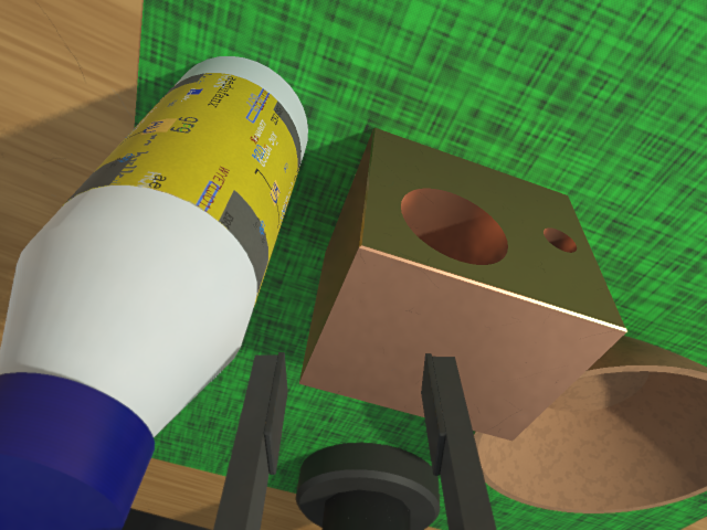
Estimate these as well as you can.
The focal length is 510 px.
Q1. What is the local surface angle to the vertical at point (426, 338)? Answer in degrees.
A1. 90

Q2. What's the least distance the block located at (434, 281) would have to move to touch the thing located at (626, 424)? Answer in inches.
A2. 0.4

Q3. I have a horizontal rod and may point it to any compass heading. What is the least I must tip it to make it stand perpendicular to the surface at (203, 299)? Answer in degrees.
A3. 22

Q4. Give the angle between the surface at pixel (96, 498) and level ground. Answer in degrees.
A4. 1

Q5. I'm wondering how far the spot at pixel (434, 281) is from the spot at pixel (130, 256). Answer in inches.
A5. 2.8

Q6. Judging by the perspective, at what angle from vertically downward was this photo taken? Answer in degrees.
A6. 41

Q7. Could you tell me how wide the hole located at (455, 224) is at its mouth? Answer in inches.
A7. 1.3

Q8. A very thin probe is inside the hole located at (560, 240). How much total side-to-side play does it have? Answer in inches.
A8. 0.4

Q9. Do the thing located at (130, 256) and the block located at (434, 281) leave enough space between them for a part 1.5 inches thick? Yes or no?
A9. no

